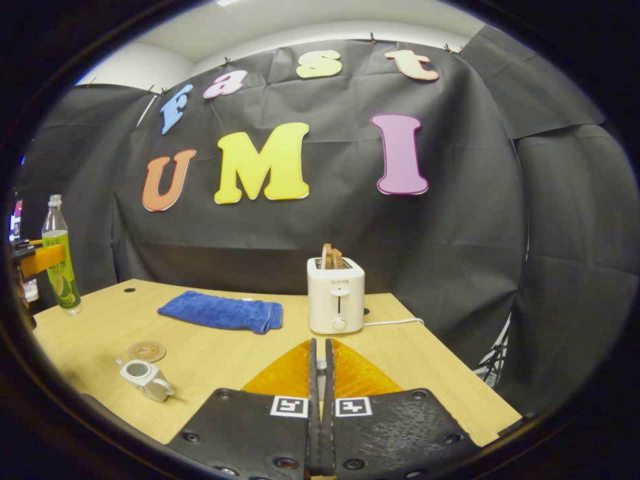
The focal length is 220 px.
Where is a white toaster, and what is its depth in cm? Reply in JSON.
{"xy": [336, 285], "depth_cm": 42.9}
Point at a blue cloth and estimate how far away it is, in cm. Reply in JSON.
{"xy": [208, 311], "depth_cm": 52.0}
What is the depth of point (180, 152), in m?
0.702
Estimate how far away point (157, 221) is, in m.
0.738
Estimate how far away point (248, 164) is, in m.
0.649
